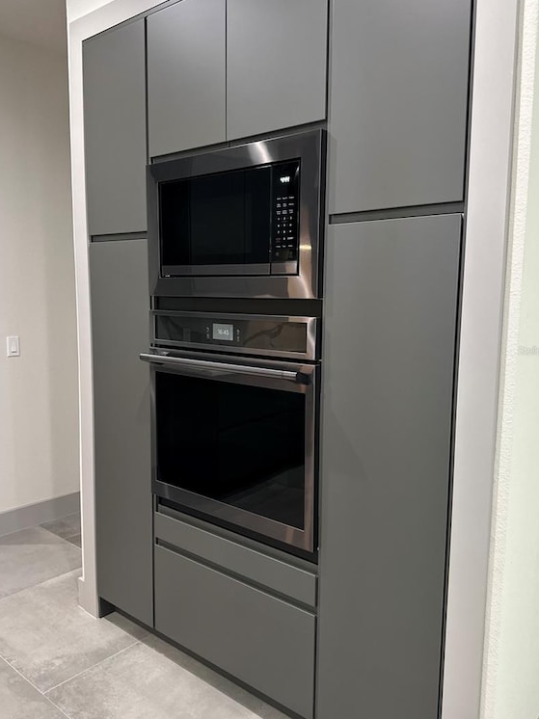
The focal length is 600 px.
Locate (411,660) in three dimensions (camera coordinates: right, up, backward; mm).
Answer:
(359, -765, -1547)

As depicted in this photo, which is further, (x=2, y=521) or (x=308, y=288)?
(x=2, y=521)

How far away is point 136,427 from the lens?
7.25 ft

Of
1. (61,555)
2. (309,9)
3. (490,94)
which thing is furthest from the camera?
(61,555)

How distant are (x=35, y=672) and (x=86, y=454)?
79cm

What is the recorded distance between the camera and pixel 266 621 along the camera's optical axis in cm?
186

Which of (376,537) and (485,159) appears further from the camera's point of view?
(376,537)

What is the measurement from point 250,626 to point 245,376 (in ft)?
2.63

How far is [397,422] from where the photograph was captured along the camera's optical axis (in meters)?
1.52

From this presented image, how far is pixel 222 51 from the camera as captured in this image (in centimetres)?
178

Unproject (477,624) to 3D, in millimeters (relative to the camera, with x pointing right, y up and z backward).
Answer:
(488, -620, -1430)

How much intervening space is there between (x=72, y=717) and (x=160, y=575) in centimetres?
50

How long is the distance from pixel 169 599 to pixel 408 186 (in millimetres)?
1627

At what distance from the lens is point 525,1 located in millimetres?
1243

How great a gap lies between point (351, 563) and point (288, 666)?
44cm

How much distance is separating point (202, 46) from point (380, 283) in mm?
961

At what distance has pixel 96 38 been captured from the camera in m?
2.14

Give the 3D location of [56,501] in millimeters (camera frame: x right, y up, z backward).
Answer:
(-1248, -832, -3512)

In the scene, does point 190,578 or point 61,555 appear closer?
point 190,578

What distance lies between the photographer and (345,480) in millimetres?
1636

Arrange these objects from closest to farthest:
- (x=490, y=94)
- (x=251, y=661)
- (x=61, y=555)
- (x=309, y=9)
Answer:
(x=490, y=94)
(x=309, y=9)
(x=251, y=661)
(x=61, y=555)

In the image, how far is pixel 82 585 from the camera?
2540 millimetres

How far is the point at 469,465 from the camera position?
1.41 meters
